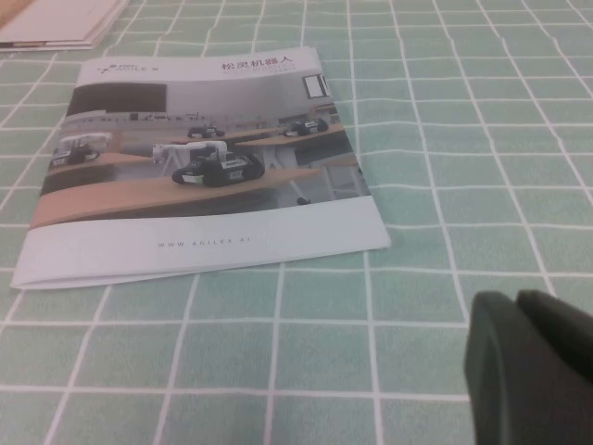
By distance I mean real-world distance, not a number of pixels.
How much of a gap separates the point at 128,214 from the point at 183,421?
0.151m

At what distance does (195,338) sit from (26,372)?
0.082m

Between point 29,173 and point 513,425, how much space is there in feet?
1.359

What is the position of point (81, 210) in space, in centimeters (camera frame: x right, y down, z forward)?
(-13.1, -1.1, 35.6)

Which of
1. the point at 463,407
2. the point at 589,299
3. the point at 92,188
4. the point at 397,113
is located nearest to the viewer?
the point at 463,407

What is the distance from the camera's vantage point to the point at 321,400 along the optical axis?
25.2cm

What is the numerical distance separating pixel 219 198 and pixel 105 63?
0.777 ft

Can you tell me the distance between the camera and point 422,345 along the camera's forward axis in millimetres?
273

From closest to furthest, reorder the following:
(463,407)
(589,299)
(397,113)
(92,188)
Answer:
(463,407)
(589,299)
(92,188)
(397,113)

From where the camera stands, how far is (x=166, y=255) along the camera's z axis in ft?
1.071

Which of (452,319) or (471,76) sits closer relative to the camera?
(452,319)

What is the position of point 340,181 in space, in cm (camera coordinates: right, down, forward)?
(3.4, -3.2, 37.2)

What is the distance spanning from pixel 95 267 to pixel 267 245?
0.098 meters

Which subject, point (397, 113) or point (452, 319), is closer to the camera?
point (452, 319)

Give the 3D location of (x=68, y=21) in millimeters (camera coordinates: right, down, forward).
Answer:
(-237, -223, 607)

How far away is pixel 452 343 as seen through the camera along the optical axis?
0.273 m

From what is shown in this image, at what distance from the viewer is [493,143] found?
40.3 cm

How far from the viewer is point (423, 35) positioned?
21.66 inches

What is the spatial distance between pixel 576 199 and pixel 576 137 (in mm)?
76

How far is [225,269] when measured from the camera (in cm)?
31.8

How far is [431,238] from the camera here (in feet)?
1.081

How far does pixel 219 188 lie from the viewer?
372 millimetres

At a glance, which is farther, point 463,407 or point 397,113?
point 397,113
